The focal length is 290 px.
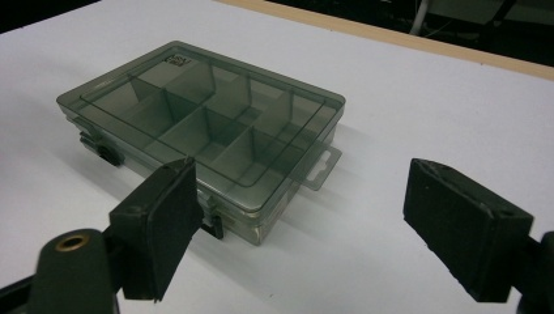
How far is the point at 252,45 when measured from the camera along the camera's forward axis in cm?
39.2

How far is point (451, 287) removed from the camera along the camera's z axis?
0.177 metres

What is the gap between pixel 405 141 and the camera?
0.862 ft

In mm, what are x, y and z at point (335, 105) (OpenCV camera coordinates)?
(47, -41, 229)

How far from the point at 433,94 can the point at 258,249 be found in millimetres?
255

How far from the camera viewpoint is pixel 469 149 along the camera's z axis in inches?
10.04

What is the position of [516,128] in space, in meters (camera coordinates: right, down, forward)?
(0.233, -0.027, 0.274)

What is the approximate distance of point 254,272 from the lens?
184 mm

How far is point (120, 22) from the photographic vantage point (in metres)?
0.445

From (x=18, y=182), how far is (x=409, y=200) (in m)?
0.293

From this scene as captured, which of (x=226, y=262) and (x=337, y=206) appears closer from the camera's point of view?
(x=226, y=262)

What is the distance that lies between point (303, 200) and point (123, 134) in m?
0.140

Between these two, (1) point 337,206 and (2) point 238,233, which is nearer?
(2) point 238,233

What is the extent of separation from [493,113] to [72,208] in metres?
0.395

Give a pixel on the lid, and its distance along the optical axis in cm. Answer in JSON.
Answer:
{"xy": [175, 62], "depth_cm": 28.7}

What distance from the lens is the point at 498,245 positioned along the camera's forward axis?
6.2 cm

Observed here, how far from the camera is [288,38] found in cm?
40.4

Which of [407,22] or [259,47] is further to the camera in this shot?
[407,22]
